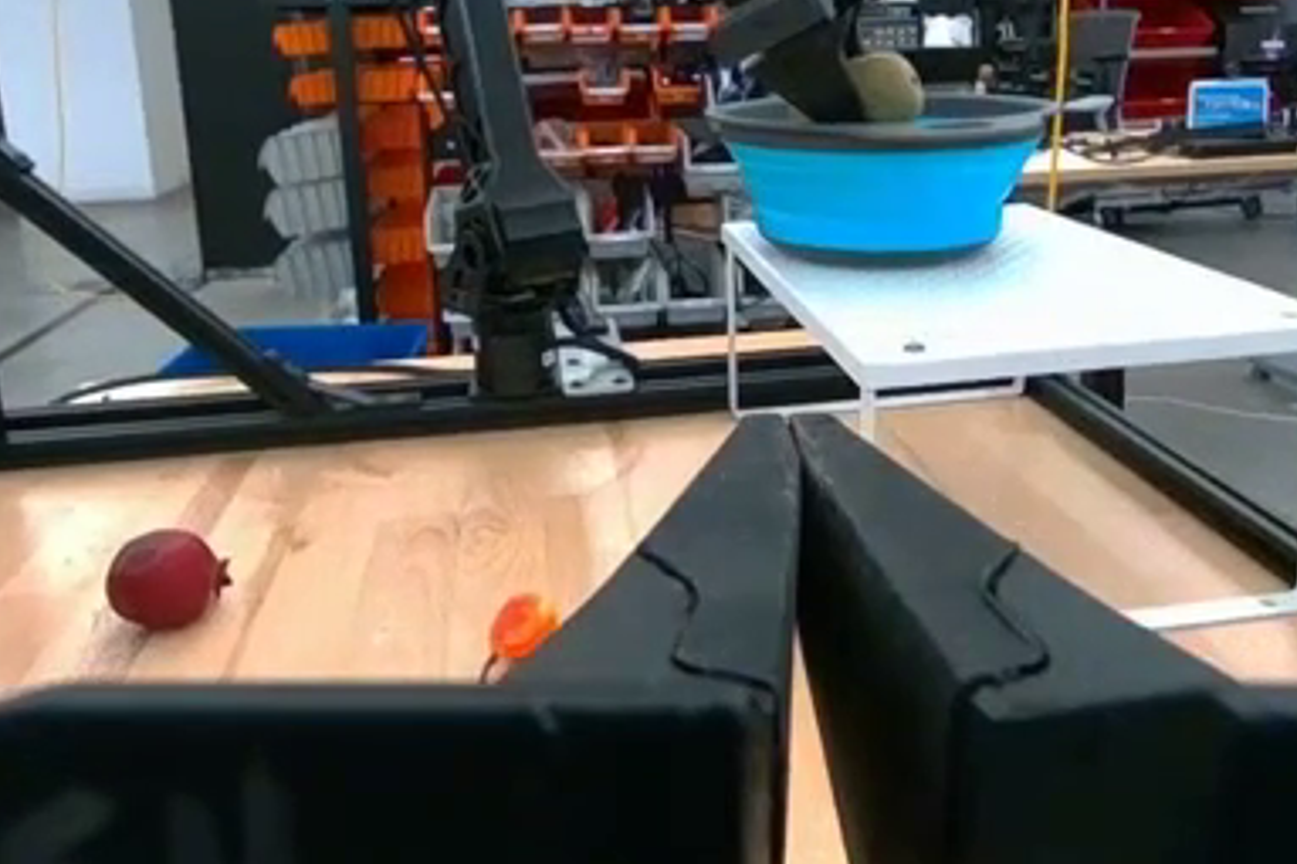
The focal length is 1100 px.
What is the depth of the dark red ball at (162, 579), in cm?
51.8
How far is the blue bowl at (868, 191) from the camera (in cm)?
58.6
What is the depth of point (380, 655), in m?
0.489
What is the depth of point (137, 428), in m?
0.733
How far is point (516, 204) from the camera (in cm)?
72.6
